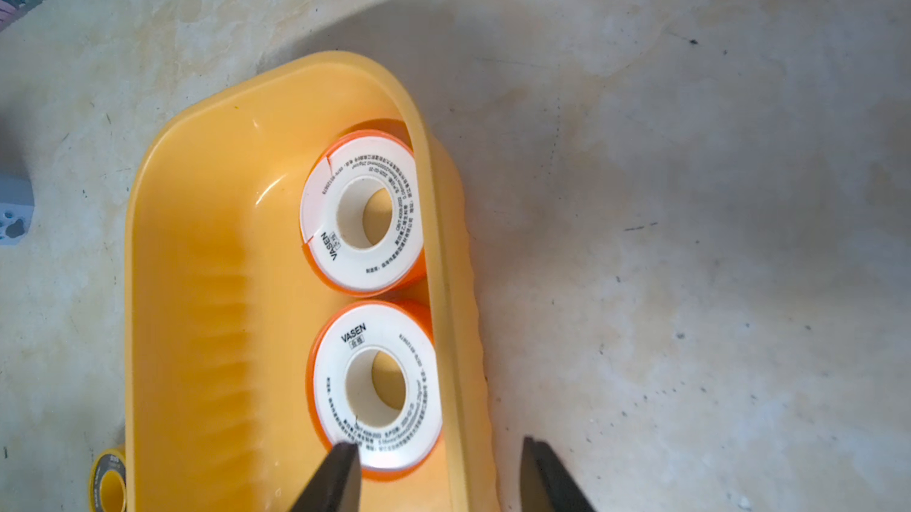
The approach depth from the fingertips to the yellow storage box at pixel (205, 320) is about 11cm.
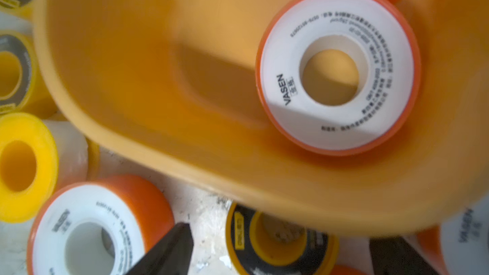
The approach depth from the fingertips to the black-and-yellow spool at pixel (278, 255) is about 1cm.
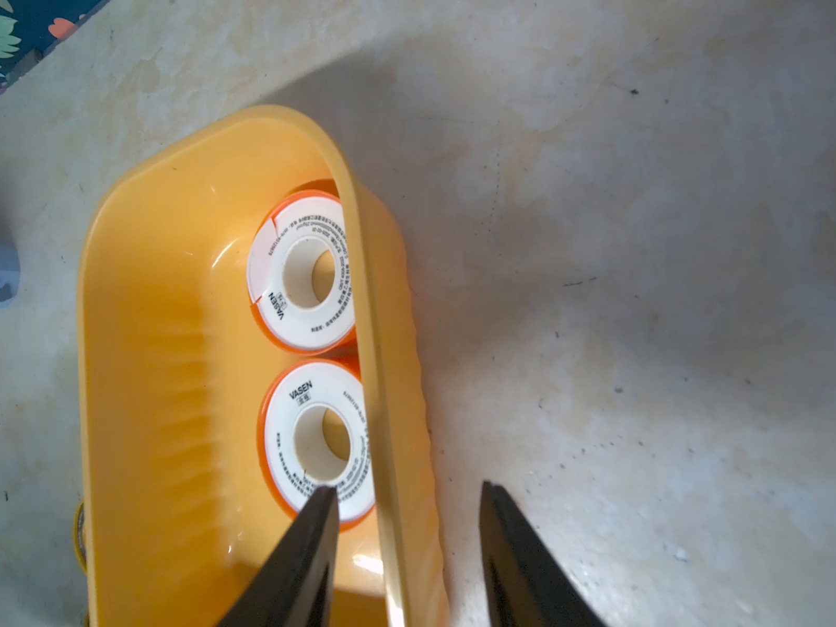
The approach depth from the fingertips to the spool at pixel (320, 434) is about 7cm.
